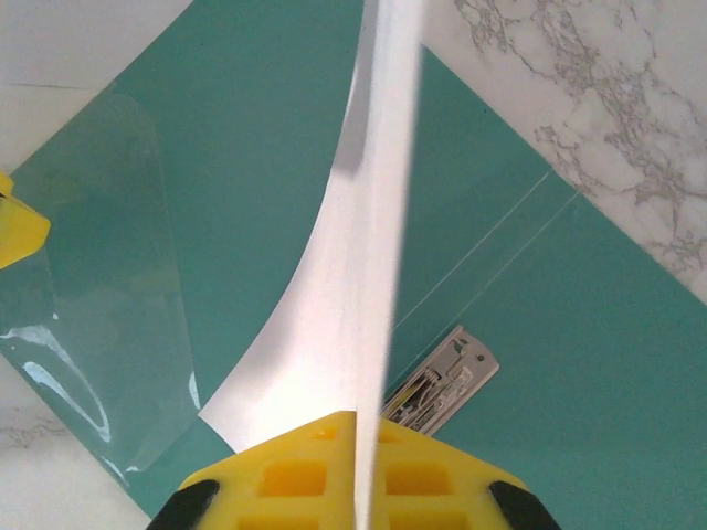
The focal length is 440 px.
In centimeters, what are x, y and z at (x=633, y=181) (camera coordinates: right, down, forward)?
(16.6, -5.1, 25.4)

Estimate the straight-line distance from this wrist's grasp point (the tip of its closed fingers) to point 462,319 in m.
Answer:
0.170

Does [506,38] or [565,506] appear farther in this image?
[506,38]

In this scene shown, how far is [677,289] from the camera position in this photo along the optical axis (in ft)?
0.811

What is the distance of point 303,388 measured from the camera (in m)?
0.250

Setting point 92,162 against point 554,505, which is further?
point 92,162

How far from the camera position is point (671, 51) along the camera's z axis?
260 mm

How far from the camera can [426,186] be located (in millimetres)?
258

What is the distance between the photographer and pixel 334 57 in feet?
0.876

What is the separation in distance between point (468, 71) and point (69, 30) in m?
0.255

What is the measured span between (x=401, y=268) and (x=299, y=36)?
158 millimetres

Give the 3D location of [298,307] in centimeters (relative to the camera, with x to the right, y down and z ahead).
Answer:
(-3.2, 2.3, 25.4)

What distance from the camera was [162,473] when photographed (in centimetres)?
24.9

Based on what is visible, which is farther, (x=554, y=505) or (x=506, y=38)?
(x=506, y=38)

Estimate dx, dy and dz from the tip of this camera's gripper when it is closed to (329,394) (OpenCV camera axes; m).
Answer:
(-0.014, 0.036, 0.155)

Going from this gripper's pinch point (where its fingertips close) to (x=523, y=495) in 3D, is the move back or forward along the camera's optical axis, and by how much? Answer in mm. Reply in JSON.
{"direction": "back", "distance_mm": 33}

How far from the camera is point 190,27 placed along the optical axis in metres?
0.272

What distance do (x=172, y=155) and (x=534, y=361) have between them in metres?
0.247

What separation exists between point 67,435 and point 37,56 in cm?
23.7

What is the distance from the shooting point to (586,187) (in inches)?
10.06

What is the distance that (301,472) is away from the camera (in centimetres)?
7.1

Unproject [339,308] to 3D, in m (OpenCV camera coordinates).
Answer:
(-0.008, 0.023, 0.253)

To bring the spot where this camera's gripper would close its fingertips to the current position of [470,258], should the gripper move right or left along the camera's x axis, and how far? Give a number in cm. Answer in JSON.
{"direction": "right", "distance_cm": 6.7}

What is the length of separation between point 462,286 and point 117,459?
22.5 cm

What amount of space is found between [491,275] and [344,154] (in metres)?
0.113
